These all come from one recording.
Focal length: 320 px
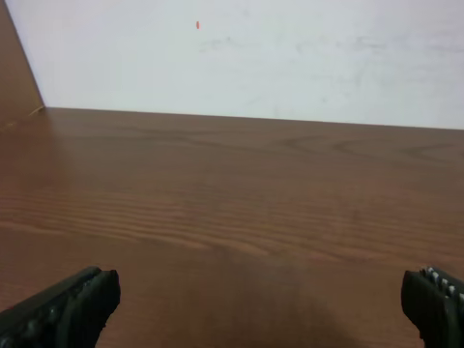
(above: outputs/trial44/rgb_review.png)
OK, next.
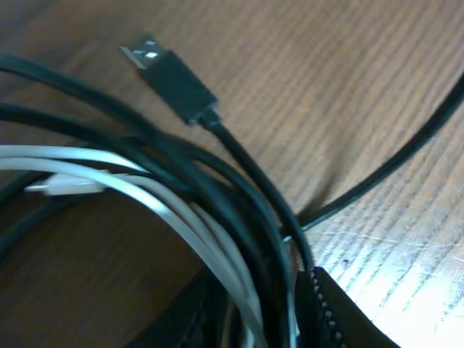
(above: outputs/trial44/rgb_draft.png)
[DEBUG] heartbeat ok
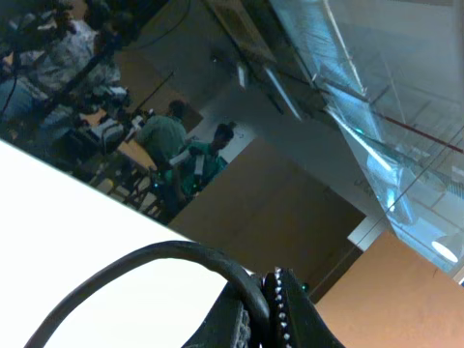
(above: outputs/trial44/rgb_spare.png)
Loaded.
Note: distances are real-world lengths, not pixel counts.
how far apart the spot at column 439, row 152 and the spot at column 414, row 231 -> 46.0 in.
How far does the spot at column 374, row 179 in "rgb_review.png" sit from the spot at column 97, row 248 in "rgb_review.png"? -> 14.0 in.
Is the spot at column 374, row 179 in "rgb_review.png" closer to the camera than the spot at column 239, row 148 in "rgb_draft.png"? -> No.
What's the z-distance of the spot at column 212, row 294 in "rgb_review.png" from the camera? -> 11.2 in.
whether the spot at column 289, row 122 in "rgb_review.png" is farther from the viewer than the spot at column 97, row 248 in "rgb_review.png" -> Yes.
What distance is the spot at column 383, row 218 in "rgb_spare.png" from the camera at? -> 45.1 in.
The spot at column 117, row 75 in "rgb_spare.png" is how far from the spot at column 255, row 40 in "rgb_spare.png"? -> 28.7 in.
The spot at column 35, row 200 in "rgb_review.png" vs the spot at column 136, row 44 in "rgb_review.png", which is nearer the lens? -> The spot at column 35, row 200 in "rgb_review.png".
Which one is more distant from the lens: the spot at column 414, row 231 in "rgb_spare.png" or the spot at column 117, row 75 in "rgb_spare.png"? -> The spot at column 414, row 231 in "rgb_spare.png".
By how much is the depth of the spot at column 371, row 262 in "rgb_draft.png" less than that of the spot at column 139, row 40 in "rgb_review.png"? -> 18.5 in.
